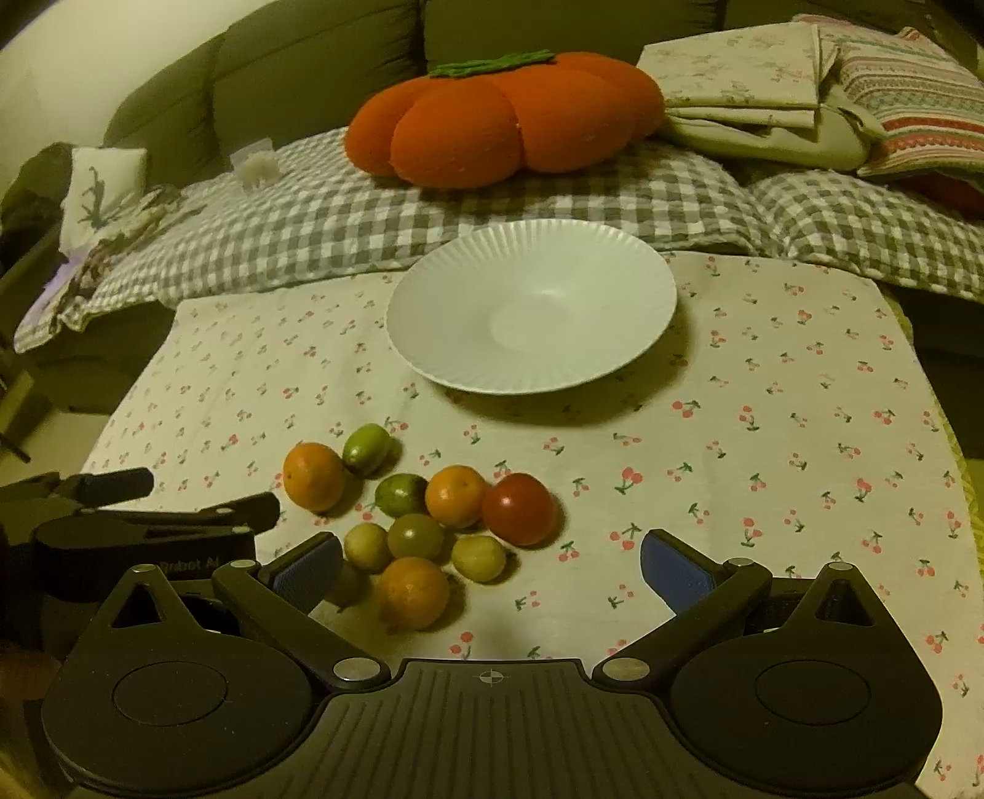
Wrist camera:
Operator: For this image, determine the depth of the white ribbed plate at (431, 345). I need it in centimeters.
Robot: About 31.8cm from the camera.
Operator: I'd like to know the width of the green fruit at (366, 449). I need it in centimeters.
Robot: 3.5cm, roughly.
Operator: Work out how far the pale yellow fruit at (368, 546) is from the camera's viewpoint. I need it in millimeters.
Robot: The depth is 237mm.
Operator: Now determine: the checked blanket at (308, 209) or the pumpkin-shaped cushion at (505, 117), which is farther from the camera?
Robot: I think the checked blanket.
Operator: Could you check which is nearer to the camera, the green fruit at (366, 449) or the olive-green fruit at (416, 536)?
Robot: The olive-green fruit sits closer.
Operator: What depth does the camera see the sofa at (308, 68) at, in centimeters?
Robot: 70.8cm from the camera.
